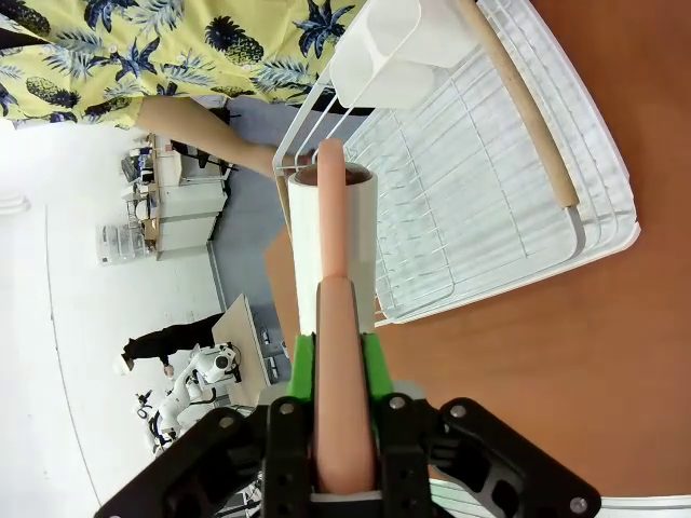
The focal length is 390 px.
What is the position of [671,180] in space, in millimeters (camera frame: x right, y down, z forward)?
(283, -75, 250)

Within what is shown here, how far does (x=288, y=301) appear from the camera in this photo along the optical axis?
1027 mm

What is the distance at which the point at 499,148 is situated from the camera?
0.410 m

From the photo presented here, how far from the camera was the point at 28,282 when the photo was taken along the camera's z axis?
3.961m

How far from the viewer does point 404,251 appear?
0.590 meters

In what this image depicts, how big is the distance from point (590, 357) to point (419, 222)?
299 mm

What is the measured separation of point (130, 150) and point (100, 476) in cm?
412.4

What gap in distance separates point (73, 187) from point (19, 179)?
0.815m

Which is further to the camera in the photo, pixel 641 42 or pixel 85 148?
pixel 85 148

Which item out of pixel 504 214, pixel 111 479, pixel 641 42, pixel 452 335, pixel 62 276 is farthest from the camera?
pixel 62 276

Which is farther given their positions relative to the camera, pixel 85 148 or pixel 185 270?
pixel 185 270

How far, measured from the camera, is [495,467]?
94mm

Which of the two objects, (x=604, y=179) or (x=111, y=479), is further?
(x=111, y=479)

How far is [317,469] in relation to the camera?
103 millimetres

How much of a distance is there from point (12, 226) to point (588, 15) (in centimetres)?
612.7

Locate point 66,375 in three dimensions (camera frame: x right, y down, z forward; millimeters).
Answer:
(-3539, 1373, 3925)

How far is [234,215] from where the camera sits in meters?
4.386

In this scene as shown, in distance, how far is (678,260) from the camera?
0.256 meters

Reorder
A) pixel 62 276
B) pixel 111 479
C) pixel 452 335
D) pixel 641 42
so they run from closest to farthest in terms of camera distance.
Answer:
pixel 641 42 < pixel 452 335 < pixel 111 479 < pixel 62 276

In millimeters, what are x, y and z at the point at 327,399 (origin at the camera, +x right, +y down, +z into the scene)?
(-6, 43, 121)

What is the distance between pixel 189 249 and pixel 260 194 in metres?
2.158

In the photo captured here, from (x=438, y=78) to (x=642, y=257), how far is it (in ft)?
1.066

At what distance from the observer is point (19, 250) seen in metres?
3.982
